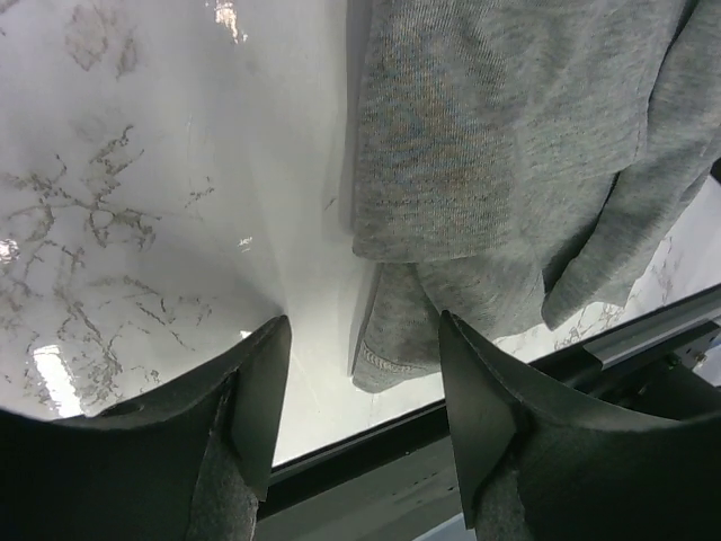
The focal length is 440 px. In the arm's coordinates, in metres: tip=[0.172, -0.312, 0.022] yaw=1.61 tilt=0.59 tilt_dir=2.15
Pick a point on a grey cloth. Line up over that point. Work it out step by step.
Grey cloth: pixel (539, 134)
Spot straight below the gripper: (341, 303)
Error right in the picture: about 0.078 m
Error up in the picture: about 0.051 m
Picture right, in the arm's axes = (cos(yaw), sin(yaw)) = (cos(1.61), sin(1.61)) = (-0.039, 0.999)
Picture up, in the arm's axes = (-sin(yaw), cos(yaw)) = (-0.999, -0.039)
Move = error right * picture right + error up * picture up = 0.078 * (-0.039, 0.999) + 0.051 * (-0.999, -0.039) = (-0.054, 0.076) m
New position = tip + move = (0.172, -0.312) + (-0.054, 0.076) = (0.118, -0.236) m
Length of the move = sqrt((-0.054)^2 + 0.076^2) = 0.093 m
Already lined up (within 0.02 m)? 0.093 >= 0.02, so no
